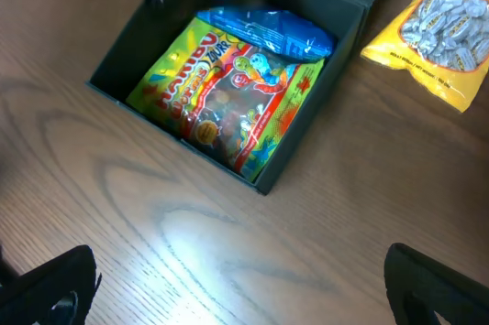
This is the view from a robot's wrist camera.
Query: lateral delta fingertips to the yellow packet
[cm]
Result: 19.8 to the right
Query: Using the camera on my hand, how far up or down is the yellow packet from where I point? [cm]
Result: 5.8 up
Query: Tell me how much farther the gripper must advance to line up with the yellow packet. [cm] Digits only.
Result: 23.2
